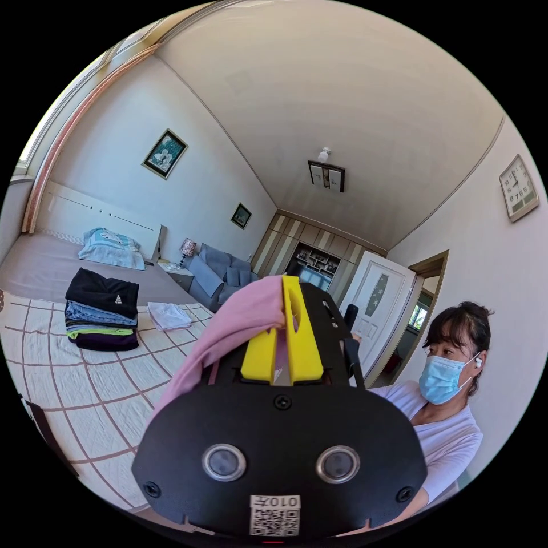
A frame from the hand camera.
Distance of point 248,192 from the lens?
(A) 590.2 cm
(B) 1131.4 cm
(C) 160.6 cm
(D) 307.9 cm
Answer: (D) 307.9 cm
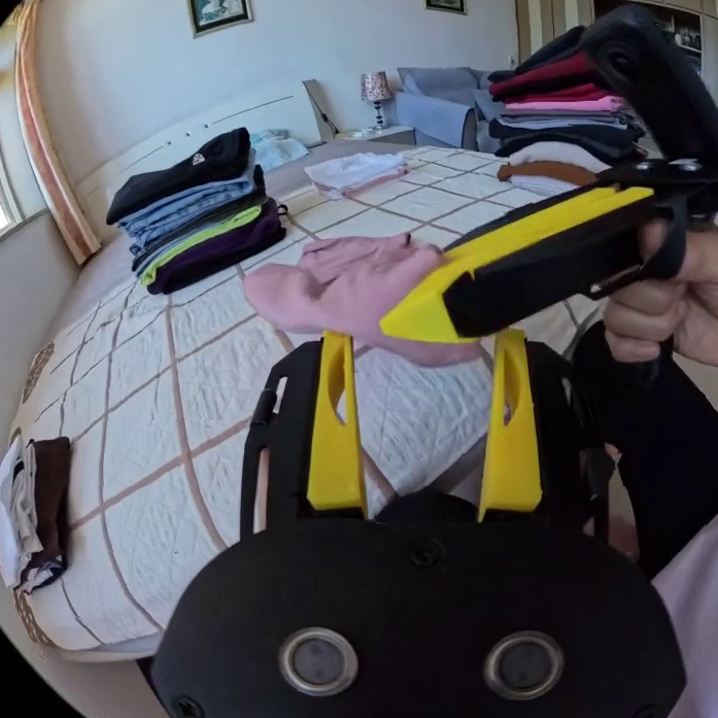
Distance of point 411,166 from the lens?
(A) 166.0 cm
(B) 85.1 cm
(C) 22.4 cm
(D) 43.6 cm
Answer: (B) 85.1 cm
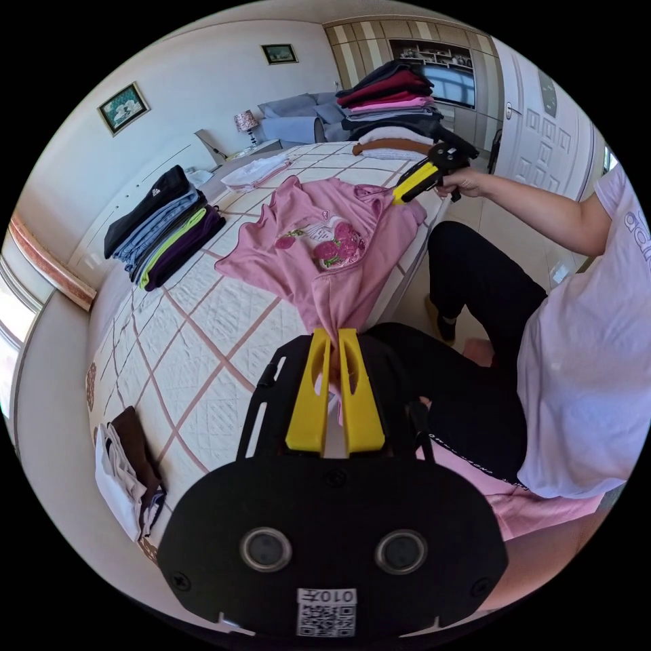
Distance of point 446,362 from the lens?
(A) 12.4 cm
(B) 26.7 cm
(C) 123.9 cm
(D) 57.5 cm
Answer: (B) 26.7 cm
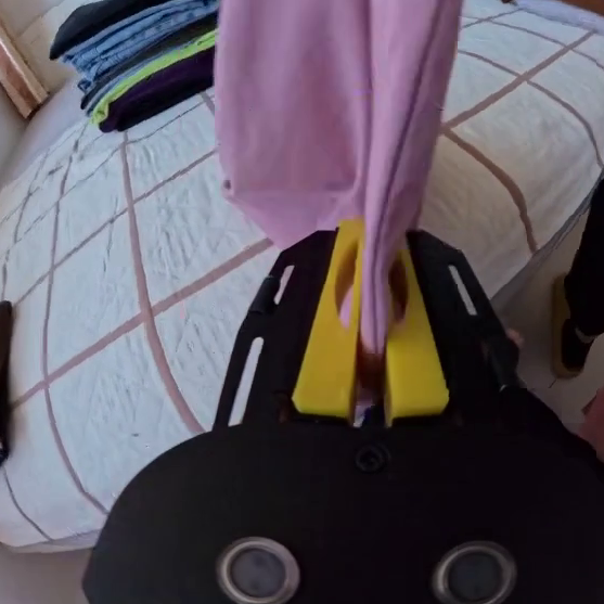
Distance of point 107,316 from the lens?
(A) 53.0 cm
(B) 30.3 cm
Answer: (B) 30.3 cm
